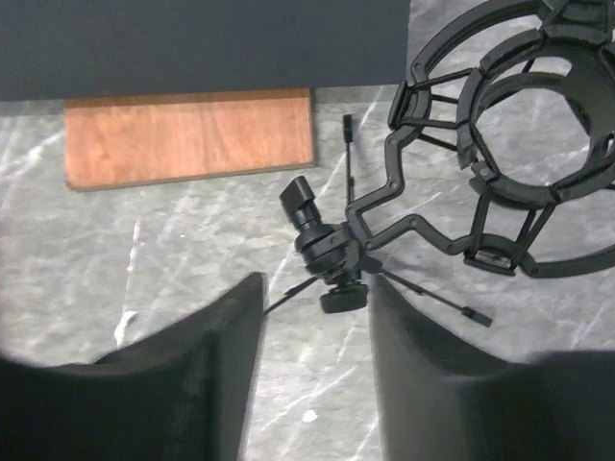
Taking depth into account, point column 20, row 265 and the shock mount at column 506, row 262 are 415 mm apart.
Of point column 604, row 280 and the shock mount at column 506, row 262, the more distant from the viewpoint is point column 604, row 280.
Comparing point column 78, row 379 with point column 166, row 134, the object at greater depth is point column 166, row 134.
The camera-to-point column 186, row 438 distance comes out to 74 mm.
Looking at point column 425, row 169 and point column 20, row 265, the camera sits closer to point column 425, row 169.
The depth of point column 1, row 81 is 351 mm.
